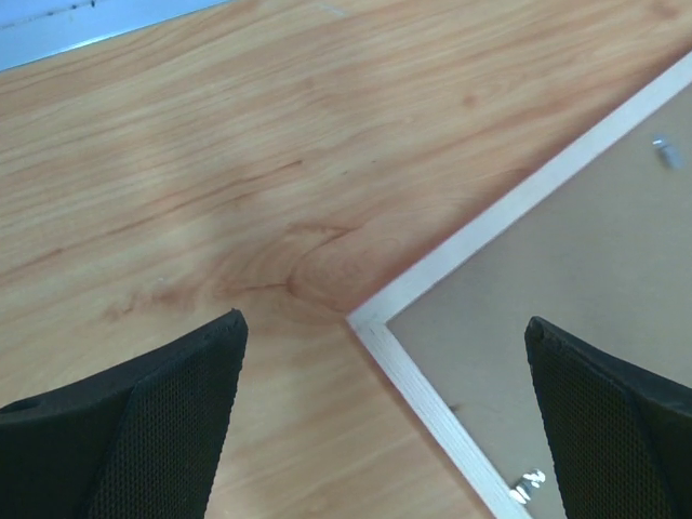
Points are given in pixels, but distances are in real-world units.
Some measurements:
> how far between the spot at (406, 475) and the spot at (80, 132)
It comes to 23.5 cm.
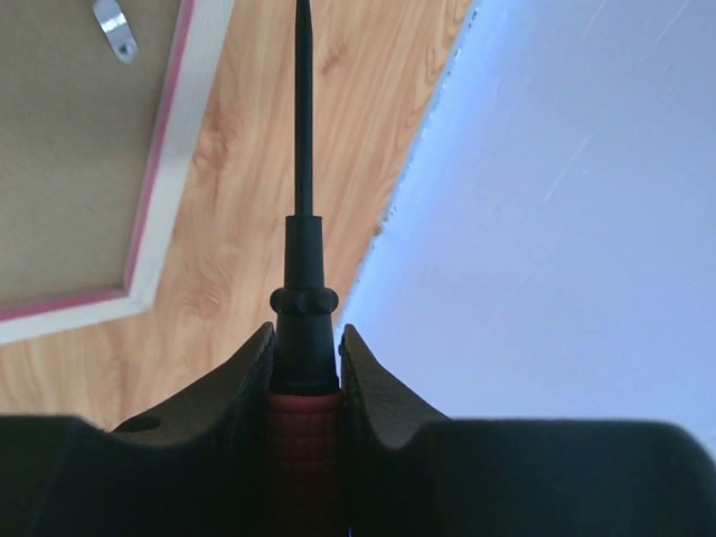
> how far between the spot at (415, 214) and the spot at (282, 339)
It comes to 27.8 cm.
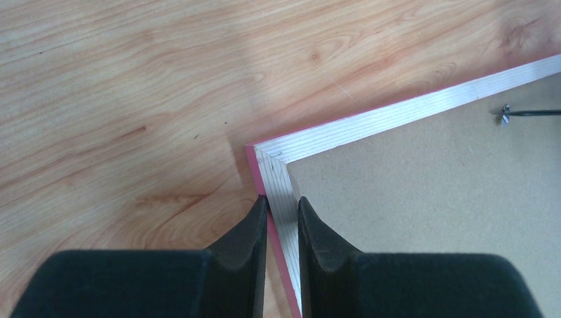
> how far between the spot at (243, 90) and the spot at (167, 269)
It comes to 13.0 cm.
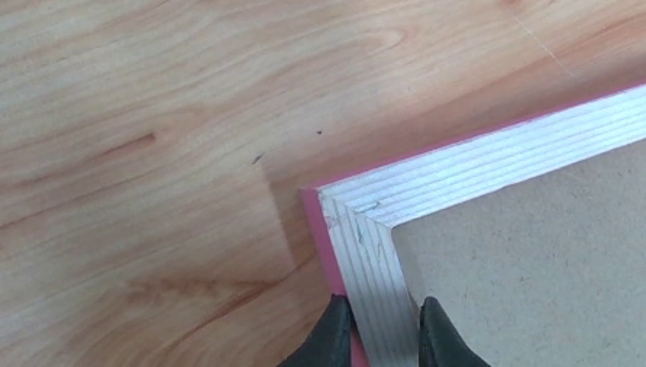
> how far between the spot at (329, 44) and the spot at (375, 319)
It comes to 6.8 cm.
